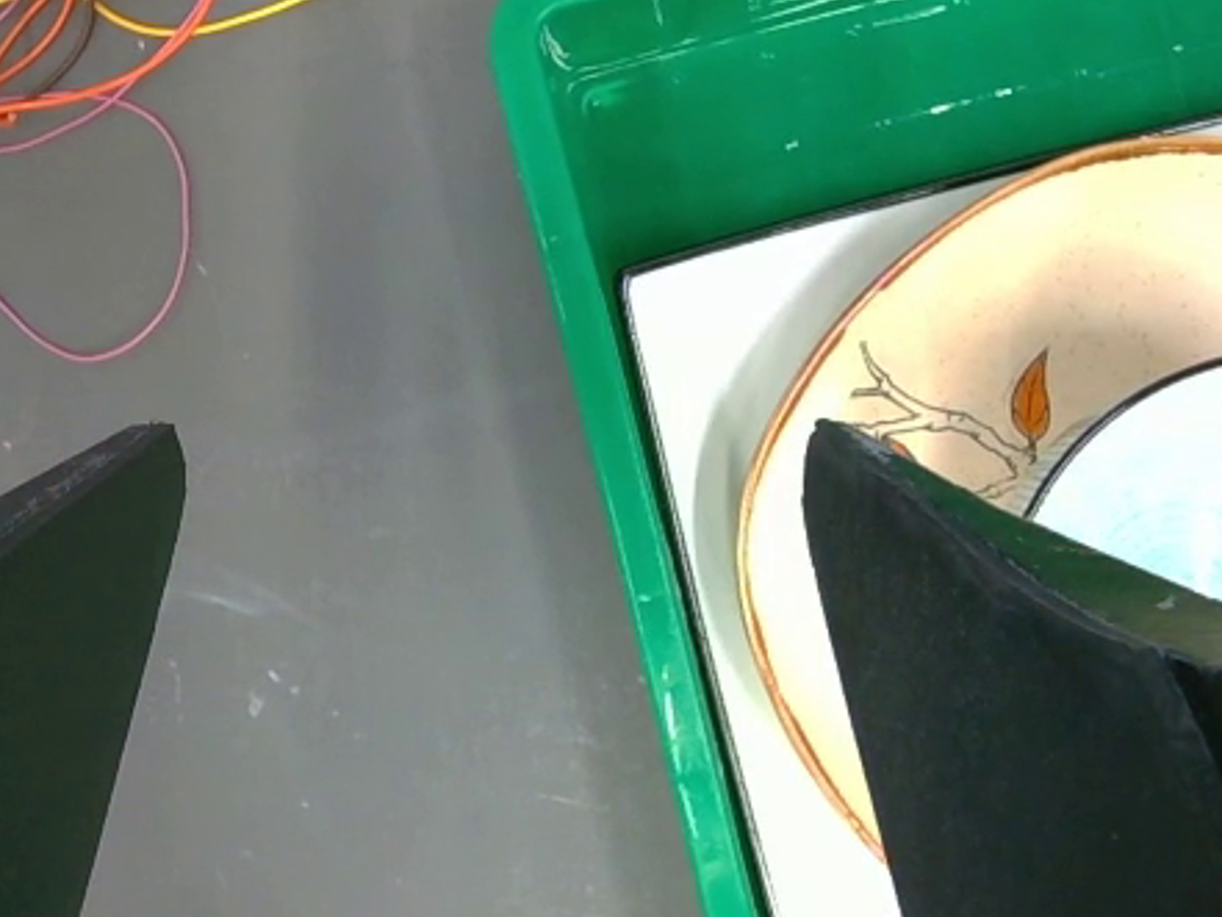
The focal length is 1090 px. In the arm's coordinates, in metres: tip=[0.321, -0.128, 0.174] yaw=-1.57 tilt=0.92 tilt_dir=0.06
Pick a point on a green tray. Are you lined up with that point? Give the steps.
Green tray: pixel (996, 6)
Where the gripper would land if lowered straight down: (534, 404)
Gap right in the picture ≈ 0.126 m
Gap up in the picture ≈ 0.107 m
Picture right, in the arm's axes = (cos(yaw), sin(yaw)) = (cos(-1.57), sin(-1.57)) = (0.001, -1.000)
Picture up, in the arm's axes = (-sin(yaw), cos(yaw)) = (1.000, 0.001)
Move = gap right × picture right + gap up × picture up = 0.126 × (0.001, -1.000) + 0.107 × (1.000, 0.001) = (0.107, -0.126) m
New position = tip + move = (0.321, -0.128) + (0.107, -0.126) = (0.428, -0.254) m
Length of the move = √(0.107² + (-0.126)²) = 0.165 m
Lined up (within 0.02 m)? 0.165 ≥ 0.02, so no
